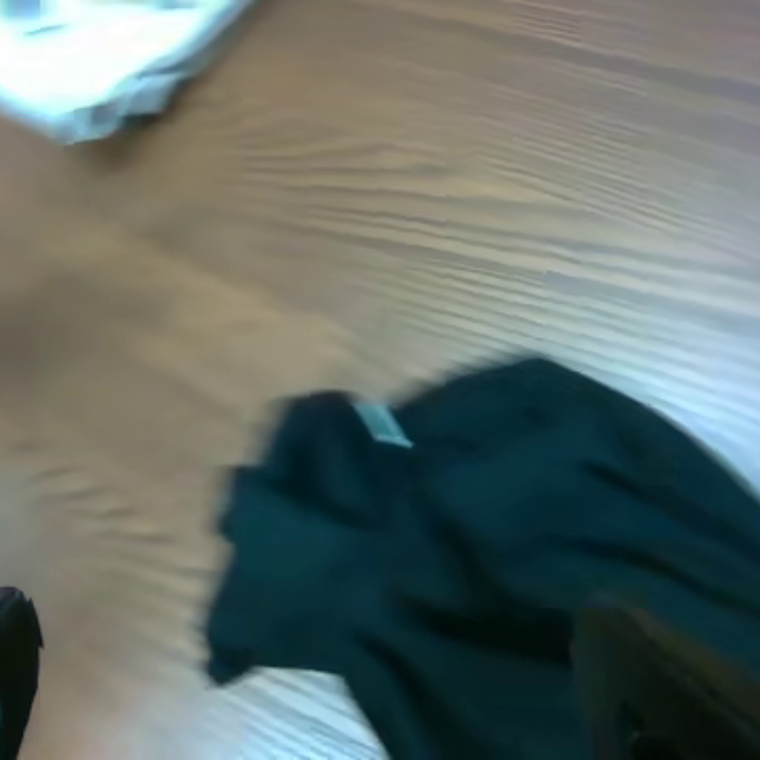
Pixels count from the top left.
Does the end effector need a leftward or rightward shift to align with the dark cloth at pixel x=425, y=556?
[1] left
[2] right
[2]
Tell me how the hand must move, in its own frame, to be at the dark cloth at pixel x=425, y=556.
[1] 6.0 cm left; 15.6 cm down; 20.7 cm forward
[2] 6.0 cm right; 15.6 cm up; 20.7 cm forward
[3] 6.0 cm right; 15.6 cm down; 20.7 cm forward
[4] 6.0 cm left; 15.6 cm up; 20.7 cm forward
[3]
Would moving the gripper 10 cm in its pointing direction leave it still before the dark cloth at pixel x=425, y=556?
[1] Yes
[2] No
[1]
